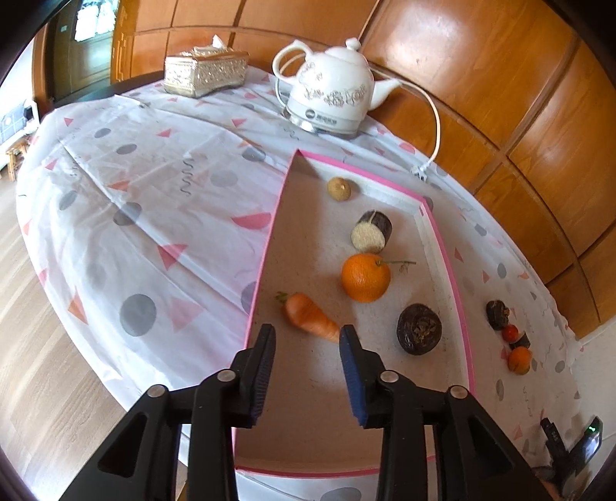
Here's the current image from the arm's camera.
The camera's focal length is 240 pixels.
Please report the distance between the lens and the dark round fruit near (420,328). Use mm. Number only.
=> 162
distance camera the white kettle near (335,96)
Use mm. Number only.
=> 295
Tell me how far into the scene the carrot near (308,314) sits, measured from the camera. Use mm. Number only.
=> 148
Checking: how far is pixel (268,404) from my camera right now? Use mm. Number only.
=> 122
